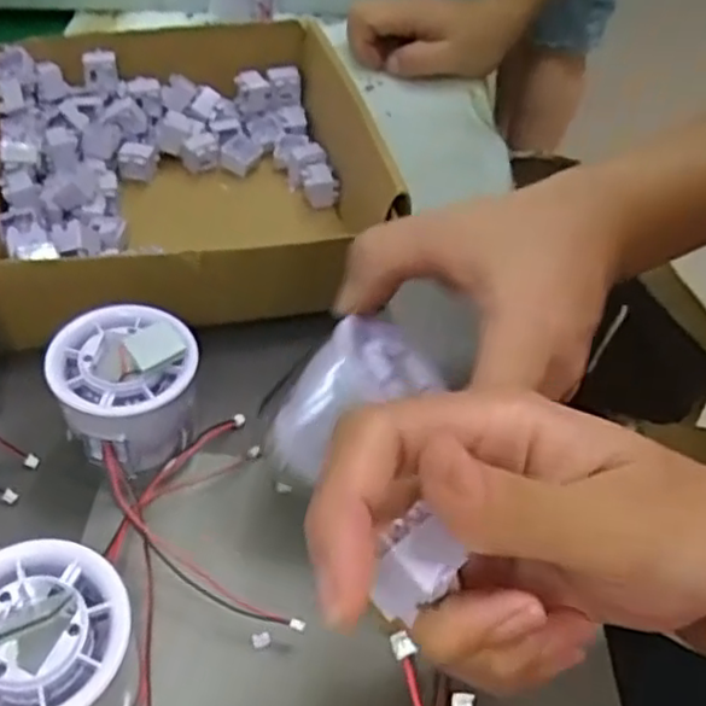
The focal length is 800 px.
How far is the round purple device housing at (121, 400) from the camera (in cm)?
33.0
